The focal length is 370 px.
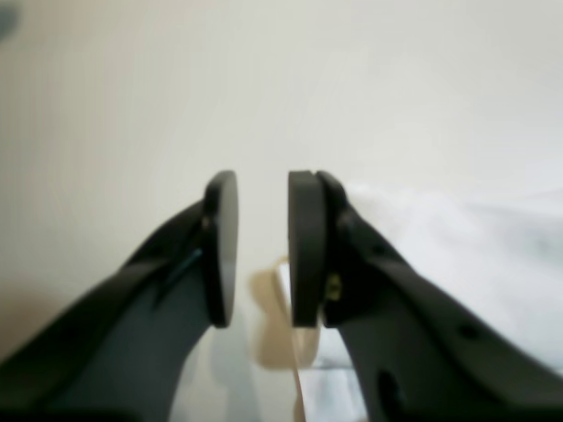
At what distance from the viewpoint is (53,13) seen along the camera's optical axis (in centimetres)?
31.1

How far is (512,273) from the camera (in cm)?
22.4

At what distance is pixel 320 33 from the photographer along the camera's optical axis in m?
0.274

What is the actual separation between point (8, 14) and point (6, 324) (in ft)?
0.872

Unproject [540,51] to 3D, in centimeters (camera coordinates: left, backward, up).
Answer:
(-17.6, -25.5, 10.9)

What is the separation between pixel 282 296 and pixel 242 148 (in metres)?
0.107

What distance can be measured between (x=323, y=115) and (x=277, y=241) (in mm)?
94

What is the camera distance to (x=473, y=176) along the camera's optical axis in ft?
0.787

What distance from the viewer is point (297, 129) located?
26.0cm

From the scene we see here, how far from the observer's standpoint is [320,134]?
10.14 inches

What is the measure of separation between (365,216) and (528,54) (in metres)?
0.159

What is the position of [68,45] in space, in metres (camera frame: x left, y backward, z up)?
(0.178, -0.302, 0.138)

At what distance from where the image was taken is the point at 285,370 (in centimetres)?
22.8

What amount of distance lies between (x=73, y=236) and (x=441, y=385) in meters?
0.272

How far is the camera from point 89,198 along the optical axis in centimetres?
26.9

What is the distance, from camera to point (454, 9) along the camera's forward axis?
0.267 metres

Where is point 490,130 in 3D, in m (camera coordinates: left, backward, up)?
(-0.137, -0.246, 0.053)

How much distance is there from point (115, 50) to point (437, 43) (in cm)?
24.6
